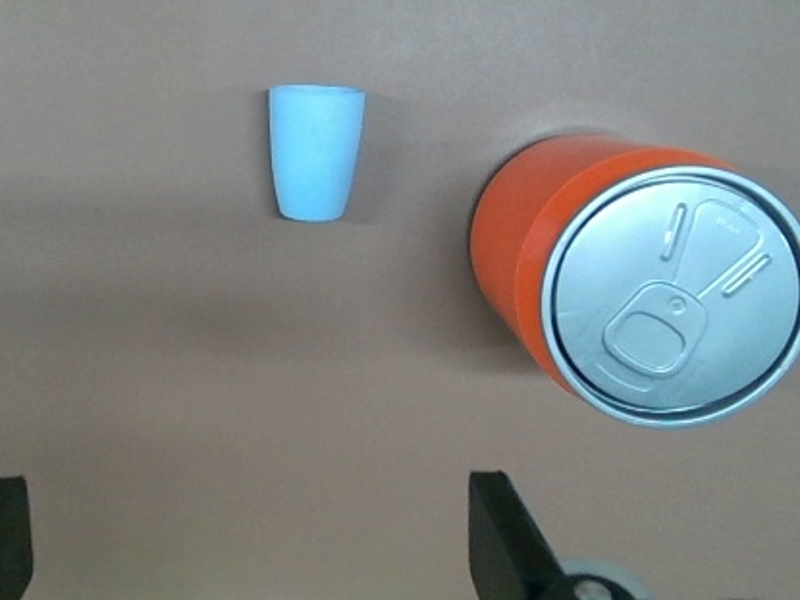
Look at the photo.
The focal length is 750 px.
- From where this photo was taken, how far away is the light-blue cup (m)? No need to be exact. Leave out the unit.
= 0.59
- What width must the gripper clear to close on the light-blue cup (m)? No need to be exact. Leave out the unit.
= 0.07
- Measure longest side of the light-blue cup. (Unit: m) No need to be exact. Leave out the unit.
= 0.11
